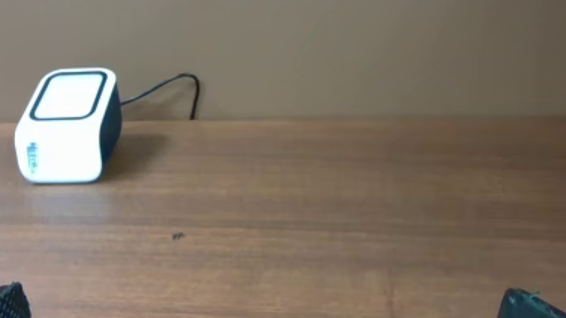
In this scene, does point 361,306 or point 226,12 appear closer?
point 361,306

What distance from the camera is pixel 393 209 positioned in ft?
1.477

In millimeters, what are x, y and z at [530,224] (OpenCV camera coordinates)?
(212, 55, 427)

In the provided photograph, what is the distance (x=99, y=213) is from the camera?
45.1cm

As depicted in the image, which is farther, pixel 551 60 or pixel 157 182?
pixel 551 60

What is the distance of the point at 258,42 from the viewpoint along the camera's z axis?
58.9 centimetres

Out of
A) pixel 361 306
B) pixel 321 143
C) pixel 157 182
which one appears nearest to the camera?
pixel 361 306

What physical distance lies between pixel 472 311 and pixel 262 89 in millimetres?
371

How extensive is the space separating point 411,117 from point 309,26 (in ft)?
0.579

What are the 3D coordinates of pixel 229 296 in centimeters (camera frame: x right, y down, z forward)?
(-3.9, 9.9, 35.8)

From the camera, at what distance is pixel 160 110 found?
2.095 ft

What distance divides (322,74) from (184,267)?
320 millimetres

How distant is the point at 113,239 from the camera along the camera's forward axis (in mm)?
419

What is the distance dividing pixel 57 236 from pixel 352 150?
1.034 ft

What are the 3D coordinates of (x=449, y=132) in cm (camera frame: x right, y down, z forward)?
(19.8, -3.2, 58.5)

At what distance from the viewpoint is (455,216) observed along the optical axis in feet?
1.441

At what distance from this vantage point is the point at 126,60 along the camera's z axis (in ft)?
1.992

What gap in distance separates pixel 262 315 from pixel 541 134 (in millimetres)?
415

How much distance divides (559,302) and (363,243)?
142 millimetres

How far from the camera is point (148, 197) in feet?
1.561

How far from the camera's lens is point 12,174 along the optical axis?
521 mm

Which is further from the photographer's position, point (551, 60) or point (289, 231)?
point (551, 60)

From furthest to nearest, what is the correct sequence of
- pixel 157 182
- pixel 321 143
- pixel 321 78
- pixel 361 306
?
pixel 321 78 → pixel 321 143 → pixel 157 182 → pixel 361 306
